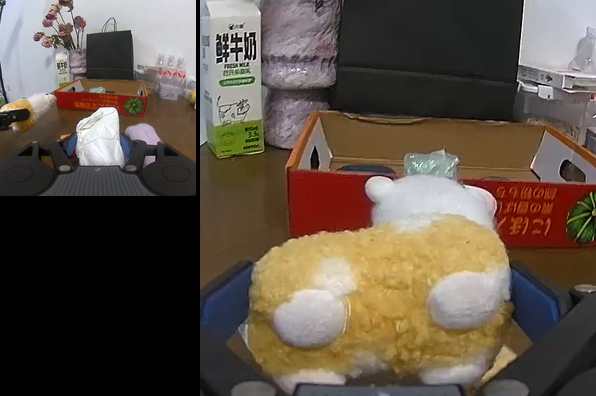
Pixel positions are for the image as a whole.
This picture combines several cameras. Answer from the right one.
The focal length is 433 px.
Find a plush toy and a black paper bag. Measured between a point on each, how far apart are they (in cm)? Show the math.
Plush toy: at (384, 296), depth ≈ 11.8 cm
Black paper bag: at (433, 24), depth ≈ 57.6 cm
Offset in the image plane ≈ 23.9 cm
Depth offset = 57.6 - 11.8 = 45.8 cm
Distance = sqrt(offset in the image plane^2 + depth offset^2) = sqrt(23.9^2 + 45.8^2) = 51.7 cm
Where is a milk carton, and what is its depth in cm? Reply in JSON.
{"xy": [232, 82], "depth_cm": 55.8}
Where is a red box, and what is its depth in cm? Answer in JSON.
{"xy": [530, 220], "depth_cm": 37.9}
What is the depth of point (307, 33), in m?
0.573
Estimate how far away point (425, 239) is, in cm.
13.2
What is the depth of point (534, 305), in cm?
11.6
